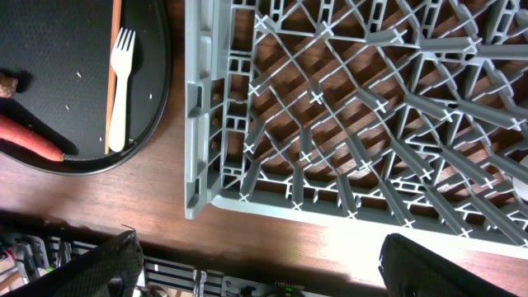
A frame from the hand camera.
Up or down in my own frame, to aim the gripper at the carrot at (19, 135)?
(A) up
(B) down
B
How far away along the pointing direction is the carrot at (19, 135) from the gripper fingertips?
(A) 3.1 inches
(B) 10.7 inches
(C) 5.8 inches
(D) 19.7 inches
B
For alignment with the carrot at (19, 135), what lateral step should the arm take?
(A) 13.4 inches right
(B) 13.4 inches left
B
